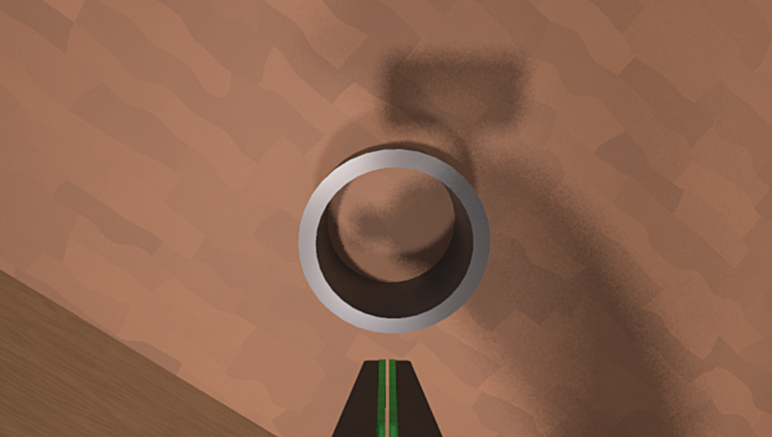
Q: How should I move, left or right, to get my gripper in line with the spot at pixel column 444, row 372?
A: Right
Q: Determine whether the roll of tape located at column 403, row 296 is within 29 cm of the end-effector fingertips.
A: Yes
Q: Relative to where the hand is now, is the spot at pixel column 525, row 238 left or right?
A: Right
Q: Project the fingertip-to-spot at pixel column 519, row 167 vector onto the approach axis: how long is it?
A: 14.5 cm
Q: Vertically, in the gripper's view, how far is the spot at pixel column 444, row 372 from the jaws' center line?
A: 10.2 cm down
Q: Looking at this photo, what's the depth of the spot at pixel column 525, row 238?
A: 24.5 cm
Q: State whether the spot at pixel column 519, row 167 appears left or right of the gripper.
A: Right
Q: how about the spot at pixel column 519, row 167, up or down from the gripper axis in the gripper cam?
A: Up
